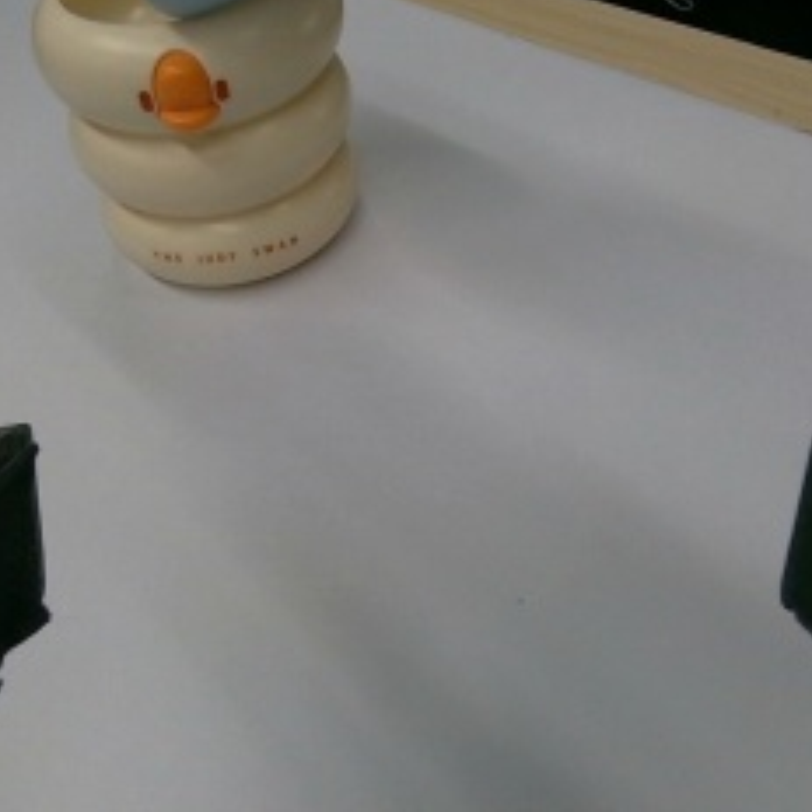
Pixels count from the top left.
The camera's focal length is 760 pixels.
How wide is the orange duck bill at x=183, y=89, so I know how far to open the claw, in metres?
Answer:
Around 0.017 m
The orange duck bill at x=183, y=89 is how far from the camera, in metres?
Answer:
Around 0.219 m
